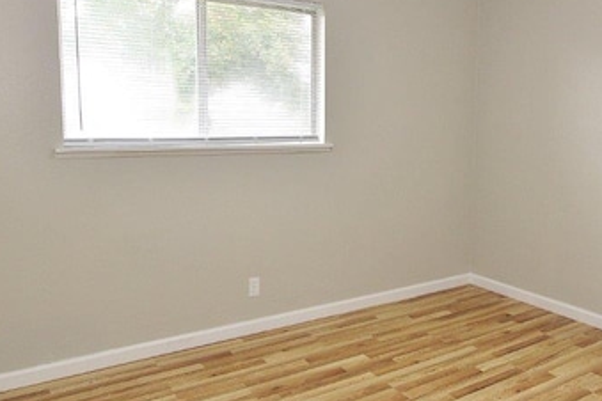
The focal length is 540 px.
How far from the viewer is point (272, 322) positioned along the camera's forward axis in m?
3.56

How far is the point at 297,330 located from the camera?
3.53m

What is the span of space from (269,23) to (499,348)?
2433 mm

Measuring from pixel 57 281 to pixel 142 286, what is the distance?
1.41 feet

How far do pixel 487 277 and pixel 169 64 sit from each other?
291 cm

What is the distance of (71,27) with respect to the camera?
2.82 meters

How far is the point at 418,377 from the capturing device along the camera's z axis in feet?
9.46

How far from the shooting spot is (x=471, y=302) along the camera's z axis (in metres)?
3.99

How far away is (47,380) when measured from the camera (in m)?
2.95

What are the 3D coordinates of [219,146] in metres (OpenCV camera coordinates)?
(-0.46, -0.32, 3.20)

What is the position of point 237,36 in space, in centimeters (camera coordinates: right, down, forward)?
(-37, -99, 324)

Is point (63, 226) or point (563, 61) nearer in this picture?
point (63, 226)

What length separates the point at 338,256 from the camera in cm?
376

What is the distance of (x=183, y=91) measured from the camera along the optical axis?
3129 mm

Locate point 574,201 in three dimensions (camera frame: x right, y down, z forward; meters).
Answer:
(1.88, 0.01, 3.53)

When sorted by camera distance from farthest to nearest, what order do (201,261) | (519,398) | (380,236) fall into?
(380,236)
(201,261)
(519,398)

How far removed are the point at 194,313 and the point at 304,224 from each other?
0.88 m

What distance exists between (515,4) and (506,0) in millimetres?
90

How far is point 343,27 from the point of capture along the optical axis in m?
3.51

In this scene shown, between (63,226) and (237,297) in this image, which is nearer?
(63,226)

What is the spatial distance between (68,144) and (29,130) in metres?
0.18

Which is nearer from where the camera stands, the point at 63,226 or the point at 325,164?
the point at 63,226

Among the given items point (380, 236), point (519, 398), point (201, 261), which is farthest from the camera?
point (380, 236)
